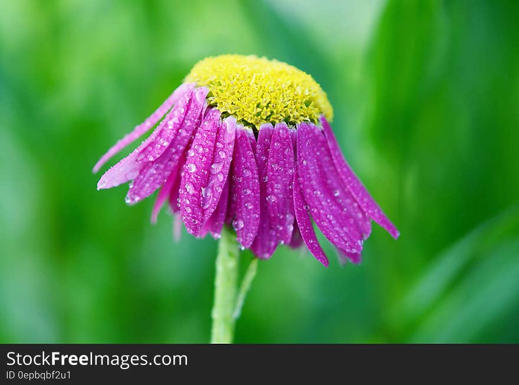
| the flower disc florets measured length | 20 mm |
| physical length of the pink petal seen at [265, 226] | 18 mm |
